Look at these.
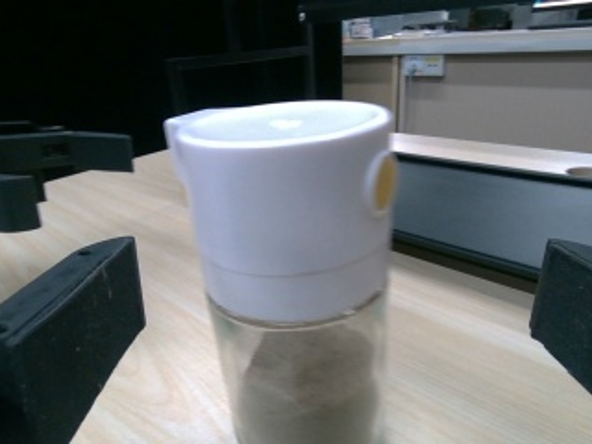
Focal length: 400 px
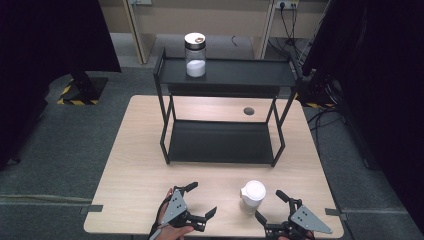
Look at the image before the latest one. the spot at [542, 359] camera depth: 0.18 m
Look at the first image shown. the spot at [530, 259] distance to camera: 0.26 m
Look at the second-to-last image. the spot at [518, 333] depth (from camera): 0.20 m
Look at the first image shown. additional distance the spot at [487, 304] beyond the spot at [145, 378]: 0.03 m
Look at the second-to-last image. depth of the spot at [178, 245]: 0.32 m
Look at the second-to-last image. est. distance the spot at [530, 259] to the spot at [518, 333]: 0.07 m
